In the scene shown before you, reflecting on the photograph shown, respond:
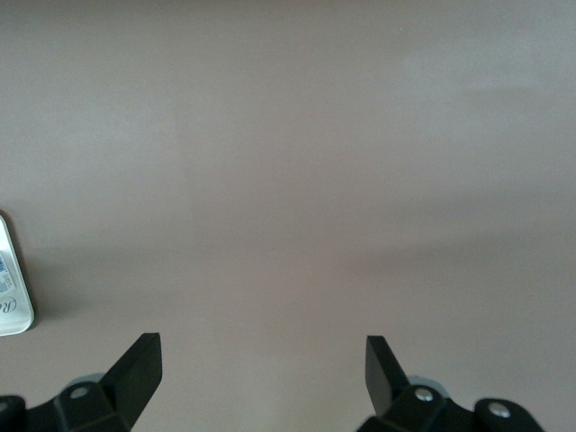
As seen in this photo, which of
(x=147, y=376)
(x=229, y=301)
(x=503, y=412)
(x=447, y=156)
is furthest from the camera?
(x=229, y=301)

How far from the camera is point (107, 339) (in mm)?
602

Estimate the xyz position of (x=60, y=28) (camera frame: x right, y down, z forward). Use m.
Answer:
(-0.338, -0.278, 0.508)

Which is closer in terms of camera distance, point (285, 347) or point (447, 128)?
point (447, 128)

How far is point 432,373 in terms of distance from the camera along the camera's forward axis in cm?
61.9

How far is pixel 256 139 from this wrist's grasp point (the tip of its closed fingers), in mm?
420

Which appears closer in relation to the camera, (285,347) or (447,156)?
(447,156)

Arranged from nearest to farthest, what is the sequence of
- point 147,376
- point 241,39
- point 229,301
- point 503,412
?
1. point 503,412
2. point 147,376
3. point 241,39
4. point 229,301

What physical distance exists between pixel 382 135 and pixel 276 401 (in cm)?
49.9

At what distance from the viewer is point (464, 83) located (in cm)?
52.7

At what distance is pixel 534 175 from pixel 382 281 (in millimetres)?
295

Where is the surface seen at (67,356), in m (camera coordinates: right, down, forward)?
(-0.393, 0.246, 0.607)

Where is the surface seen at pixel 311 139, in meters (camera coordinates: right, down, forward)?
(0.034, -0.122, 0.541)

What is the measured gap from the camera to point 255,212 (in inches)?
22.11

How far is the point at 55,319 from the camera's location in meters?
0.59

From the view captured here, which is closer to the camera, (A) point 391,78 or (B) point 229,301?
(A) point 391,78

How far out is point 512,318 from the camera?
0.60 m

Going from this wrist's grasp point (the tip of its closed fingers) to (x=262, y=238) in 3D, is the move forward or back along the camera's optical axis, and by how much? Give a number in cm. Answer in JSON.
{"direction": "forward", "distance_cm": 40.6}

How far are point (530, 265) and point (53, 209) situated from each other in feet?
2.61

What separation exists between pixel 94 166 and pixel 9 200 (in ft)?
0.51

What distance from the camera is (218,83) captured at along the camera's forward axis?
1.720 feet

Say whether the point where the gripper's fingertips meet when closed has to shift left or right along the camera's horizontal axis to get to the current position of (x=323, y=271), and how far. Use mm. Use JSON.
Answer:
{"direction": "right", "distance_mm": 66}

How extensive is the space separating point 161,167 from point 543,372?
0.75 meters

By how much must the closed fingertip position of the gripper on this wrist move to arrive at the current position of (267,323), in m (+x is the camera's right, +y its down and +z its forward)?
(-0.028, 0.123, 0.434)

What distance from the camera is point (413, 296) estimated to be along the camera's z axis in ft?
1.94

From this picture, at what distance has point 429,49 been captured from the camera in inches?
20.36

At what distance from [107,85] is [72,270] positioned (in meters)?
0.31
